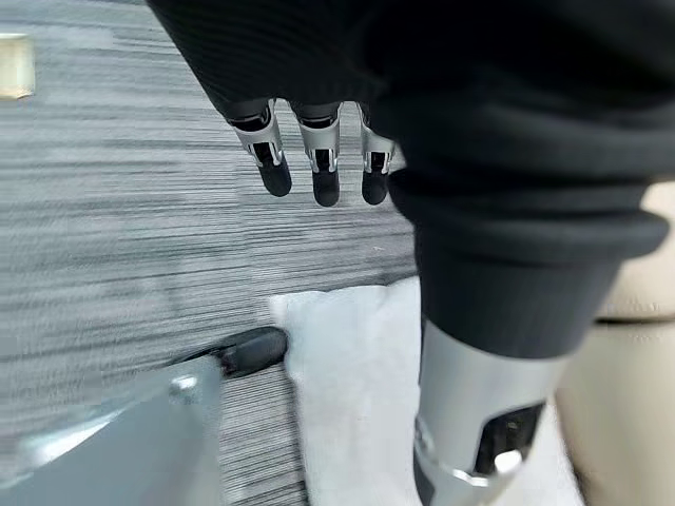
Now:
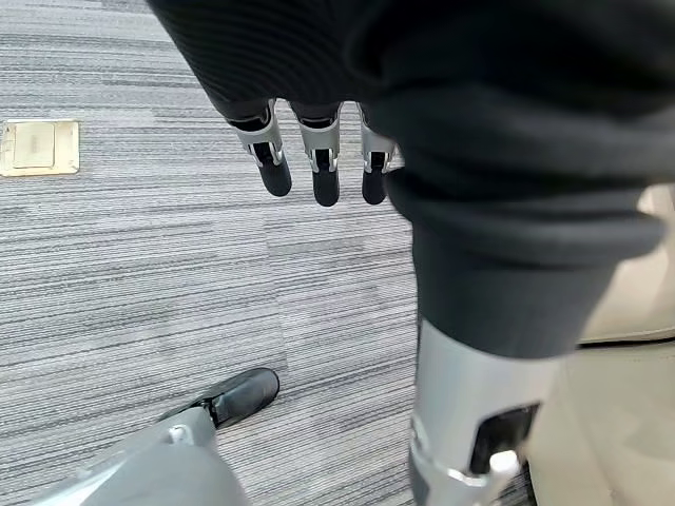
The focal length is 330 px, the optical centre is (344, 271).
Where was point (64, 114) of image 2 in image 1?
[13, 31]
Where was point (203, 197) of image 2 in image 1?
[166, 133]
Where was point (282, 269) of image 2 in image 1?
[254, 220]
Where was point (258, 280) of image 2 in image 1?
[227, 230]
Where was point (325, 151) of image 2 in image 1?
on the gripper
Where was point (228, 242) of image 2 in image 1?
[194, 186]
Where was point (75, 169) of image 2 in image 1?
[23, 93]
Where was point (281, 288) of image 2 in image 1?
[252, 240]
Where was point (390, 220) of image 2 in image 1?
hidden
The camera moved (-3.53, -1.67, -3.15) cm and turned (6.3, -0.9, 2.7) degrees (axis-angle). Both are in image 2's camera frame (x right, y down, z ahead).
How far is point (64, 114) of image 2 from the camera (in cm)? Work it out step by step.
Match in image 1: (13, 31)
Lens distortion: too large to triangulate
Estimated depth: about 58.0 cm
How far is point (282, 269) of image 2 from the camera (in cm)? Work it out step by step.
Match in image 1: (254, 220)
Lens distortion: small
Without the rotation = (254, 220) rotated by (-6.3, 0.9, -2.7) degrees = (259, 261)
Parallax in x = 259 - 282 = -23 px
Pixels from centre = 259 - 344 = -85 px
Depth = (focal length * move right - pixels from centre * move ahead) / parallax = (330 * (-3.53) - (-85) * (-3.15)) / (-23) = (-1164.9 - 267.75) / (-23) = -1432.65 / (-23) = 62.3 cm
